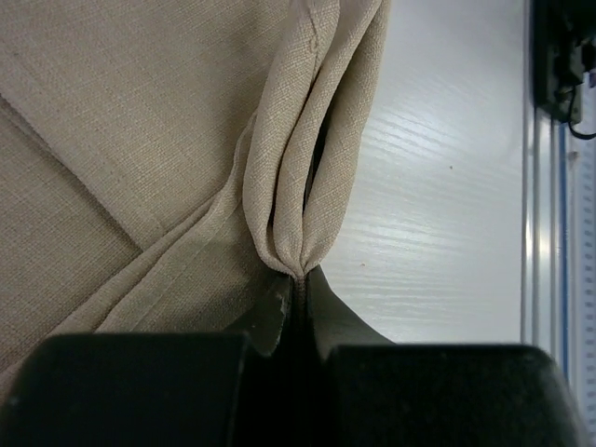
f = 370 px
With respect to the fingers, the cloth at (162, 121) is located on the left.
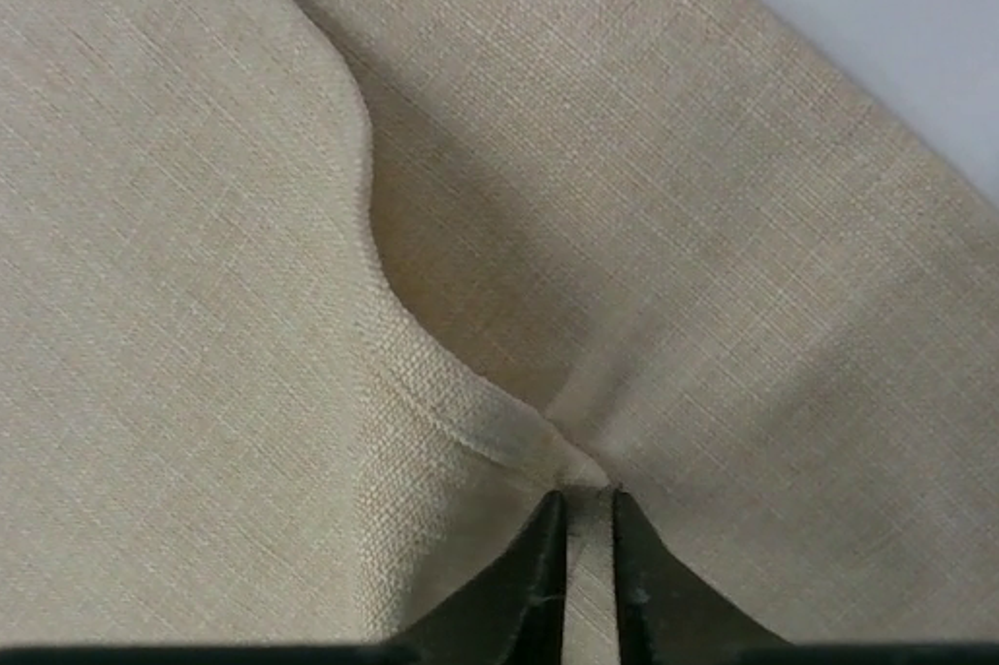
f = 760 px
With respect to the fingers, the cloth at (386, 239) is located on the left.
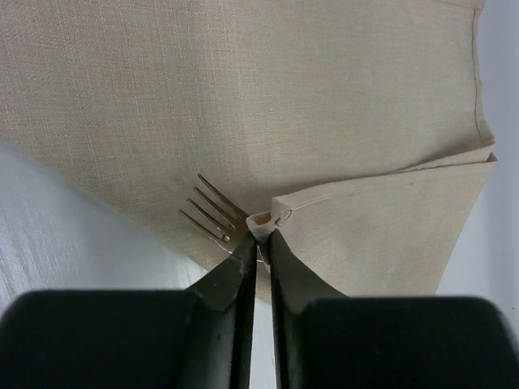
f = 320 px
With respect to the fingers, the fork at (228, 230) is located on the left.
